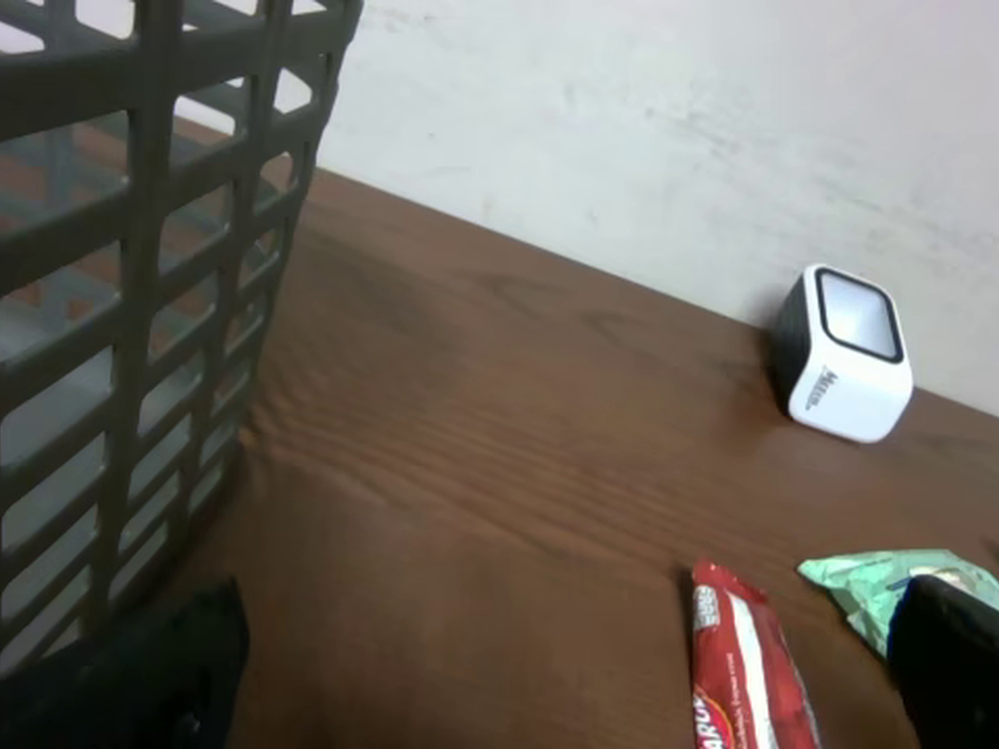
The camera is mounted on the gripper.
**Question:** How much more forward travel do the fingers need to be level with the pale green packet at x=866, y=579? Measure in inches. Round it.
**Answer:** Estimated 8 in.

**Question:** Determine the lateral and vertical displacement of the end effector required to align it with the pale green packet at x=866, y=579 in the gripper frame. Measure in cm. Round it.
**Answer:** Move 16 cm right and 18 cm down.

